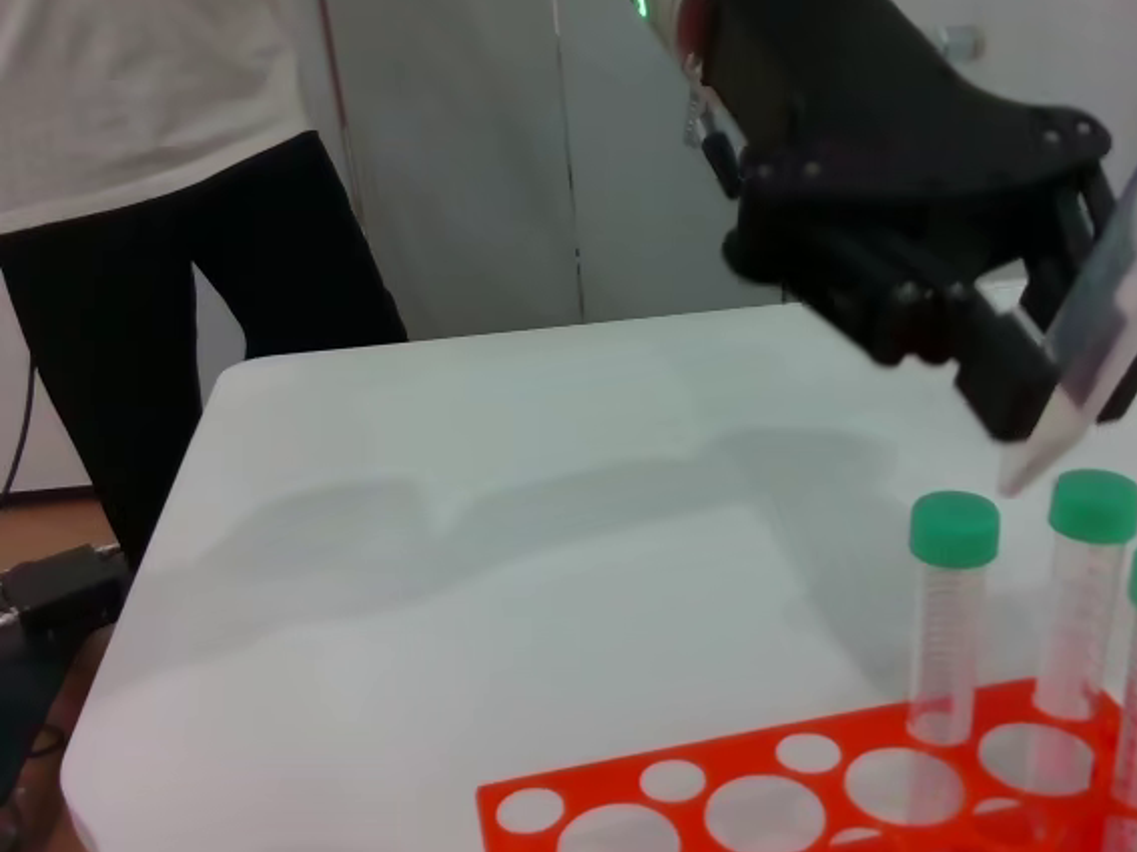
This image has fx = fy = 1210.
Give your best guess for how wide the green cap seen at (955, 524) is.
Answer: 2.1 cm
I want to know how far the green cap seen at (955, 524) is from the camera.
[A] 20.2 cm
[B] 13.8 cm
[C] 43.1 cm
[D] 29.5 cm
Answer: [D]
